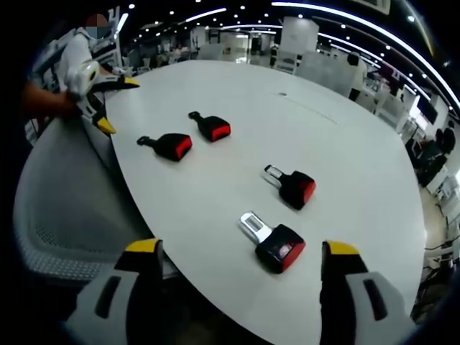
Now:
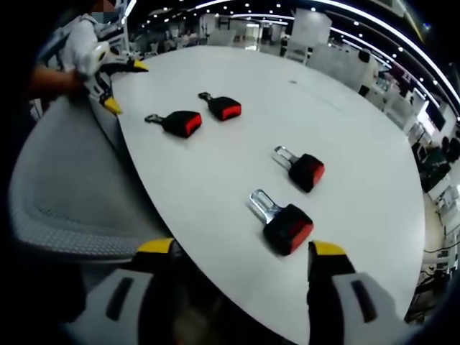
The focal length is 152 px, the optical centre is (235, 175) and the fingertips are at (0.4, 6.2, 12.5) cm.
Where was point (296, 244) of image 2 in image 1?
[288, 263]
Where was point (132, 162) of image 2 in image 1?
[126, 185]
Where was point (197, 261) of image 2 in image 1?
[194, 282]
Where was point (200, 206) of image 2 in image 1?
[194, 230]
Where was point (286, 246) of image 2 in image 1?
[278, 265]
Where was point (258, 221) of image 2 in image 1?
[250, 242]
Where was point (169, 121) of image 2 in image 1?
[160, 144]
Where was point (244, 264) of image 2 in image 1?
[239, 283]
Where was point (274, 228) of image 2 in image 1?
[266, 248]
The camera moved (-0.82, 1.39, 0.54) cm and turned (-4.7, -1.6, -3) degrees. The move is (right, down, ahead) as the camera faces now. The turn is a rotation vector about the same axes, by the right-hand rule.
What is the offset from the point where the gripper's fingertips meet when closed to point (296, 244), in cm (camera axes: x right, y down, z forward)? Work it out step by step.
Same point in image 1: (288, 263)
Lens distortion: significant, but it mostly cancels in the depth
Corrected for the turn = (288, 263) rotated by (4.7, 1.6, 3) degrees = (286, 250)
Parallax in x = 286 − 296 = -10 px
Pixels from centre = 286 − 235 = 51 px
Depth = (focal length × move right − pixels from centre × move ahead) / parallax = (152 × (-0.82) − 51 × 0.54) / (-10) = (-124.64 − 27.54) / (-10) = -152.18 / (-10) = 15.2 cm
Right of the camera ≈ 7.0 cm
Down from the camera ≈ 7.9 cm
Offset = (right, down, depth) − fingertips = (7.0, 7.9, 15.2) − (0.4, 6.2, 12.5) = (6.6, 1.7, 2.7) cm
Between the fingers? no
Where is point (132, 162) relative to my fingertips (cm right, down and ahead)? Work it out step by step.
Same point in image 1: (126, 185)
Lens distortion: too large to triangulate
Estimated depth ≈ 23.6 cm
Right of the camera ≈ -19.2 cm
Down from the camera ≈ -2.5 cm
Offset = (right, down, depth) − fingertips = (-19.2, -2.5, 23.6) − (0.4, 6.2, 12.5) = (-19.6, -8.7, 11.1) cm
Between the fingers? no
